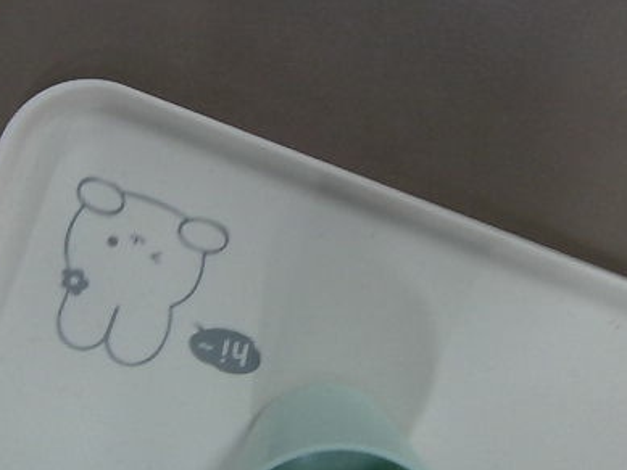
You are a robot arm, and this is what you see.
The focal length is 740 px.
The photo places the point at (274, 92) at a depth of 27.9 cm.
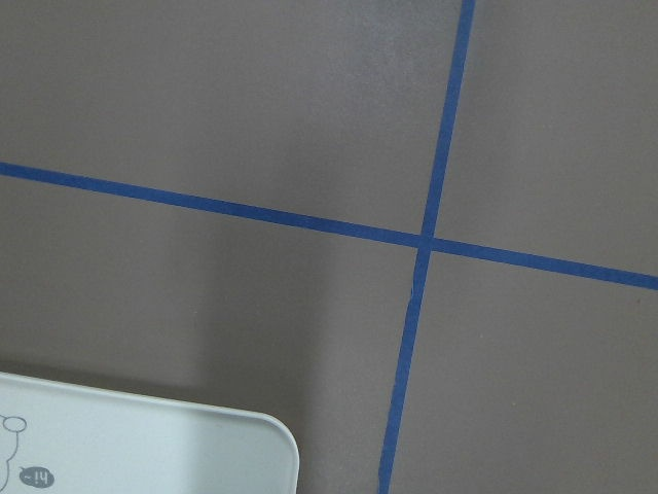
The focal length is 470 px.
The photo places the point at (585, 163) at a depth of 36.2 cm.
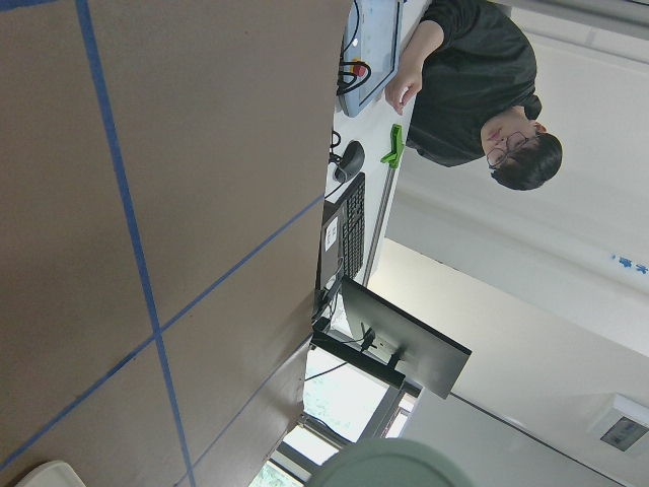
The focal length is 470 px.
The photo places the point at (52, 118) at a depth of 35.9 cm.
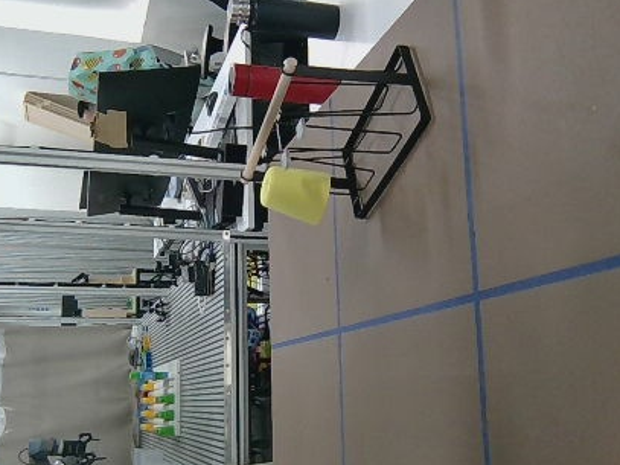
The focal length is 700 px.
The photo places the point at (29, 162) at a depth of 142.3 cm.
